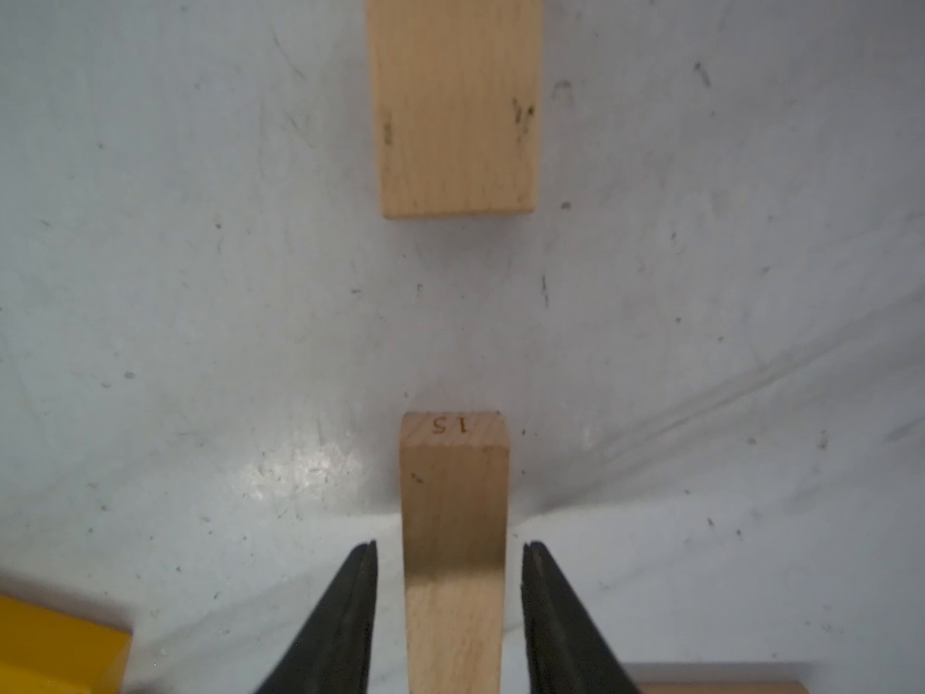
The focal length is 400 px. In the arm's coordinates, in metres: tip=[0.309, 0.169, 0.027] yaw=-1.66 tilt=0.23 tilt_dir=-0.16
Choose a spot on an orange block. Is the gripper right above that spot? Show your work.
Orange block: at (34, 653)
Spot straight below the gripper: (452, 565)
Error right in the image: about -0.108 m
Error up in the image: about -0.028 m
Image right, in the arm's axes = (cos(yaw), sin(yaw)) = (cos(-1.66), sin(-1.66)) = (-0.089, -0.996)
Image up, in the arm's axes = (-sin(yaw), cos(yaw)) = (0.996, -0.089)
Move = error right * image right + error up * image up = -0.108 * (-0.089, -0.996) + (-0.028) * (0.996, -0.089) = (-0.018, 0.110) m
New position = tip + move = (0.309, 0.169) + (-0.018, 0.110) = (0.291, 0.279) m
Length of the move = sqrt((-0.018)^2 + 0.110^2) = 0.111 m
Lined up (within 0.02 m)? 0.111 >= 0.02, so no
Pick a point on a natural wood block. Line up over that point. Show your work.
Natural wood block: at (454, 33)
Spot straight below the gripper: (452, 565)
Error right in the image: about 0.000 m
Error up in the image: about 0.102 m
Image right, in the arm's axes = (cos(yaw), sin(yaw)) = (cos(-1.66), sin(-1.66)) = (-0.089, -0.996)
Image up, in the arm's axes = (-sin(yaw), cos(yaw)) = (0.996, -0.089)
Move = error right * image right + error up * image up = 0.000 * (-0.089, -0.996) + 0.102 * (0.996, -0.089) = (0.102, -0.009) m
New position = tip + move = (0.309, 0.169) + (0.102, -0.009) = (0.411, 0.160) m
Length of the move = sqrt(0.102^2 + (-0.009)^2) = 0.102 m
Already lined up (within 0.02 m)? 0.102 >= 0.02, so no
